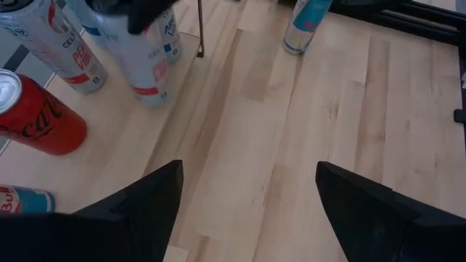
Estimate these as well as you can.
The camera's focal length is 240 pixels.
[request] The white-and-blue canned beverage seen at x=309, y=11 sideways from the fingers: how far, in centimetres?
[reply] Right 10.9 centimetres.
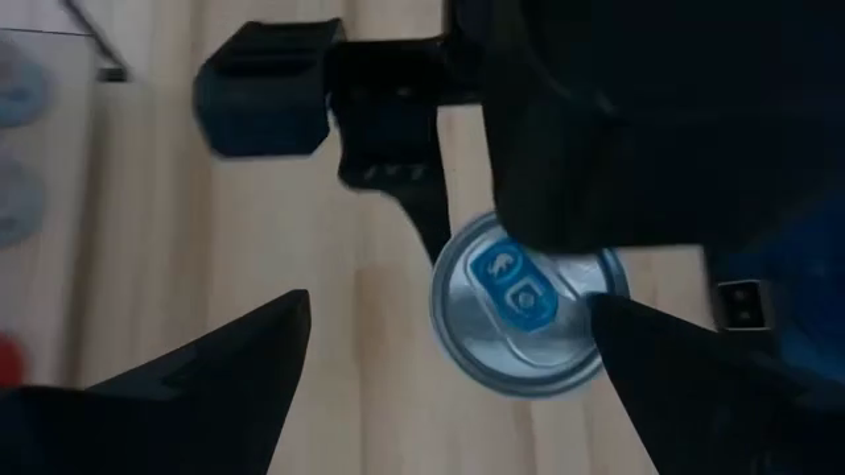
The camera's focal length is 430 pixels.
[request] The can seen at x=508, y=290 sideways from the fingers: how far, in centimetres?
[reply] Right 1.2 centimetres.
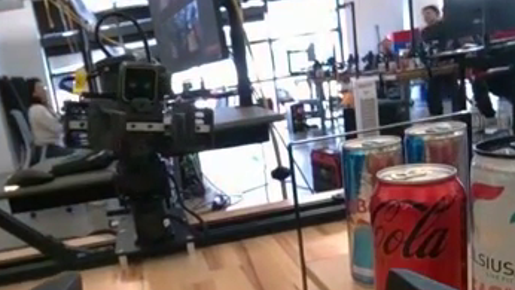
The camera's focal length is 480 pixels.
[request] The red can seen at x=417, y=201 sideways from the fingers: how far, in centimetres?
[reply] Right 14.2 centimetres.
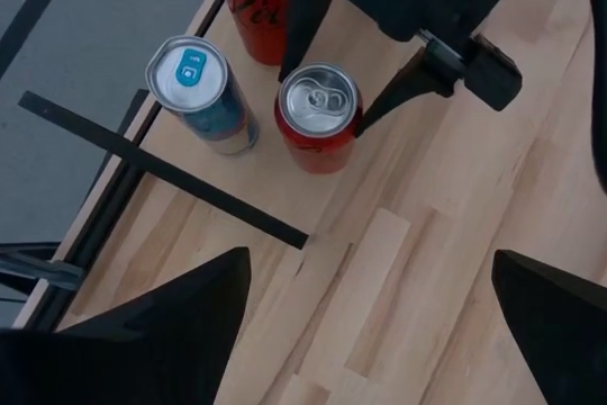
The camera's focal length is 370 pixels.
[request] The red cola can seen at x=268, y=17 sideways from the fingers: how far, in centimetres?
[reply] Left 7.6 centimetres.
